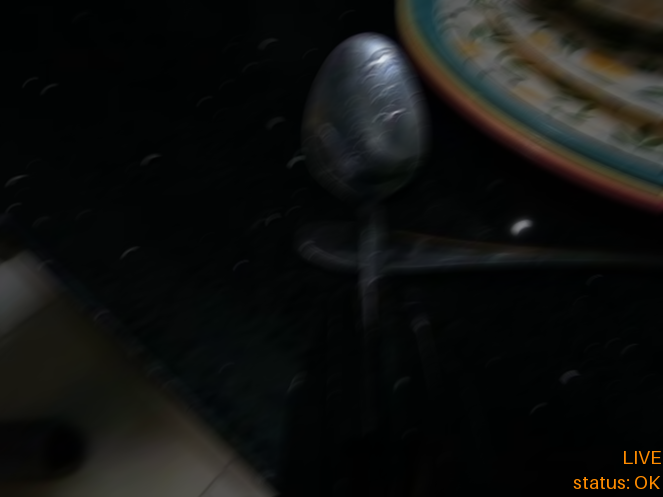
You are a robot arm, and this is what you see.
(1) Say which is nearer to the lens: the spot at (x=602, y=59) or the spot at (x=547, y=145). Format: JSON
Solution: {"answer": "spot at (x=547, y=145)"}
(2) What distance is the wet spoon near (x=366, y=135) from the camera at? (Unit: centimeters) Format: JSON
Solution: {"answer_cm": 14.0}
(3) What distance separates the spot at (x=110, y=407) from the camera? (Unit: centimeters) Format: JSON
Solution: {"answer_cm": 82.4}
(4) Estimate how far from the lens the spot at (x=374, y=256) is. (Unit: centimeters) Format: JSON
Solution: {"answer_cm": 13.1}
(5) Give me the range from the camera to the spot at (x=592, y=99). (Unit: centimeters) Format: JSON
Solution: {"answer_cm": 16.7}
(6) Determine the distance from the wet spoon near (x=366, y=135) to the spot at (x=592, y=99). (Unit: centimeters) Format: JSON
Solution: {"answer_cm": 9.7}
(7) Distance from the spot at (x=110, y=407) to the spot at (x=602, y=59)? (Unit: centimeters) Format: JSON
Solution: {"answer_cm": 91.9}
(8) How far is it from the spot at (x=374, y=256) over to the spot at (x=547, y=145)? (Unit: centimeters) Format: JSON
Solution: {"answer_cm": 7.6}
